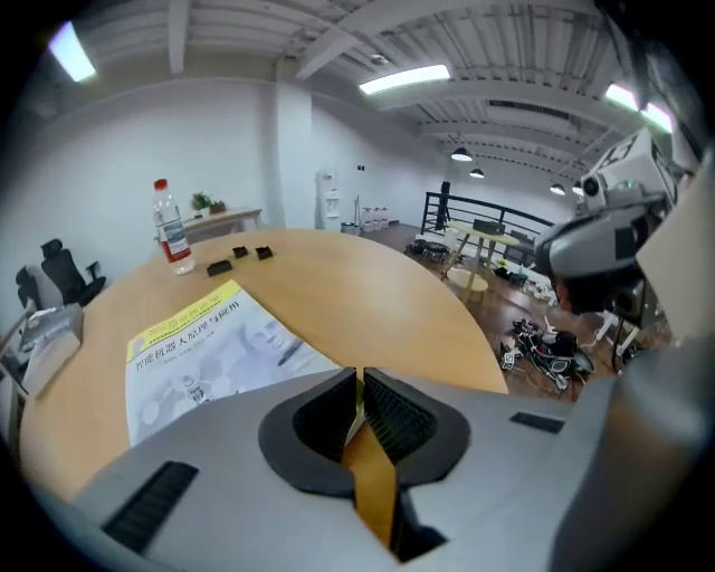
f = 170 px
**Question:** Can the camera see the book right now? Write 1 for yes and 0 for no.
**Answer:** 1

**Question:** Taking 900 centimeters as the threshold, is the spot at x=362, y=200 beyond it from the camera? Write 1 for yes and 0 for no.
**Answer:** 0

